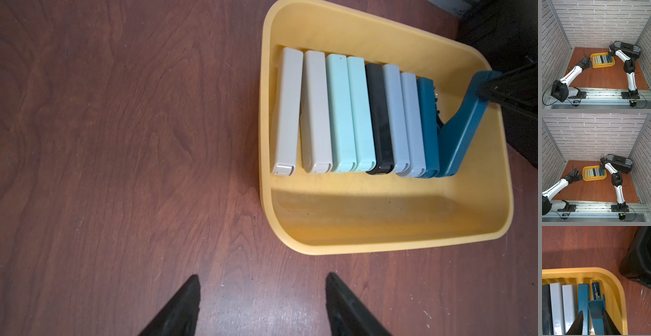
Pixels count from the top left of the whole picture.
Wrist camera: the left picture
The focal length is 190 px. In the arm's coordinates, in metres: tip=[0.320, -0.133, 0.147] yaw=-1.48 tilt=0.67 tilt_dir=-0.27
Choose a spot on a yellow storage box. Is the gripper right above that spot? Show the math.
Yellow storage box: at (378, 245)
Going straight down, the gripper lands at: (235, 232)
Error right in the image ~ 0.135 m
Error up in the image ~ -0.007 m
Image right, in the arm's axes = (cos(yaw), sin(yaw)) = (cos(-1.48), sin(-1.48)) = (0.091, -0.996)
Image up, in the arm's axes = (-sin(yaw), cos(yaw)) = (0.996, 0.091)
Move = error right * image right + error up * image up = 0.135 * (0.091, -0.996) + (-0.007) * (0.996, 0.091) = (0.005, -0.135) m
Target = tip + move = (0.320, -0.133) + (0.005, -0.135) = (0.325, -0.268) m
Distance to move = sqrt(0.005**2 + (-0.135)**2) = 0.135 m
Lined up (within 0.02 m)? 0.135 >= 0.02, so no
